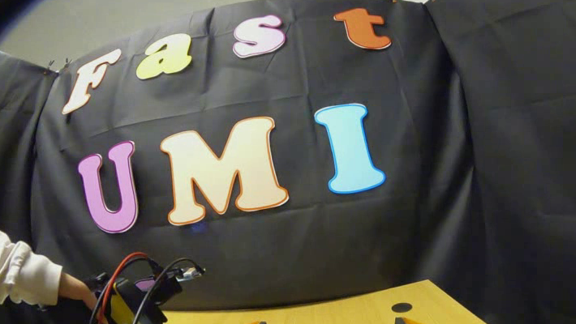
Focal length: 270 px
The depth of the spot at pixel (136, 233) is 27.9 inches.
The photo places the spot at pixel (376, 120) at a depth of 30.9 inches.
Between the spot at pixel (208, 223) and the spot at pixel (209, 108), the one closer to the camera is the spot at pixel (208, 223).
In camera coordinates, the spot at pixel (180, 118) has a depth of 32.0 inches.
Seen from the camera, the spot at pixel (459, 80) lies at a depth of 30.9 inches.
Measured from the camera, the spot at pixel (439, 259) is 26.8 inches away.
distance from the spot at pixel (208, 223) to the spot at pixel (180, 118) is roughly 15.9 inches
